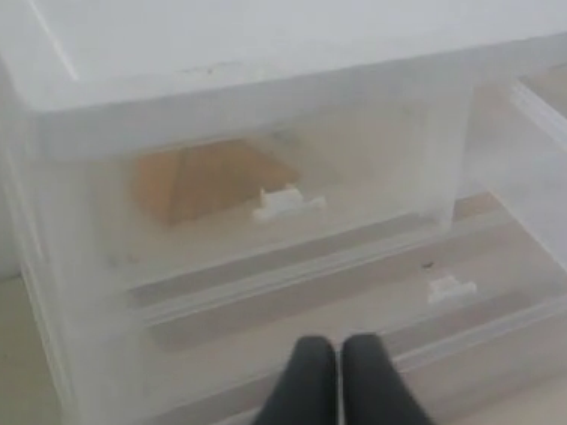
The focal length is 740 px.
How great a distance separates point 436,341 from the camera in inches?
15.10

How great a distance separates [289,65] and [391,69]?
0.038m

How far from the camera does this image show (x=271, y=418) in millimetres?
90

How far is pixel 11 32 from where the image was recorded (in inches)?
11.17

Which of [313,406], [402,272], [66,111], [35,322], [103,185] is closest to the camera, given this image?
[313,406]

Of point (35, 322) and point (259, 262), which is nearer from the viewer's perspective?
point (259, 262)

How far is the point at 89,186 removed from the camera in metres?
0.257

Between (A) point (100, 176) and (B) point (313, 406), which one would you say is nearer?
(B) point (313, 406)

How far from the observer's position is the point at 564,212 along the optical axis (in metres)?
0.374

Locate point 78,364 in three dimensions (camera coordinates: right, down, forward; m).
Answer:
(-0.077, 0.058, 0.292)

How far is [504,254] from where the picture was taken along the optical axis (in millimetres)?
370

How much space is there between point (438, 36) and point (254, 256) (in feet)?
0.378

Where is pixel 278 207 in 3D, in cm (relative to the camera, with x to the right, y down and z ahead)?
(-0.2, -0.2, 29.8)

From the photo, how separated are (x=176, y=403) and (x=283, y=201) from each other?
0.106 meters

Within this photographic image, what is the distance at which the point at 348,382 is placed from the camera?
98mm

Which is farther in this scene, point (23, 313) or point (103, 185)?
point (23, 313)

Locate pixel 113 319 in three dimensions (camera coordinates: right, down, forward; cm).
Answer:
(-6.4, 4.1, 29.0)

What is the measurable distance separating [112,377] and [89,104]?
12.1cm

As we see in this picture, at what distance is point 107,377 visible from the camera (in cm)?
30.0

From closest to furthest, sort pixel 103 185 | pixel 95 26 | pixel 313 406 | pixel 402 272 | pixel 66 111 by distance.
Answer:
pixel 313 406
pixel 66 111
pixel 103 185
pixel 95 26
pixel 402 272

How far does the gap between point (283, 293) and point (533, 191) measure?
13.3cm

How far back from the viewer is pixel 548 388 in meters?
0.450

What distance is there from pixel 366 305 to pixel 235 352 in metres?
0.065
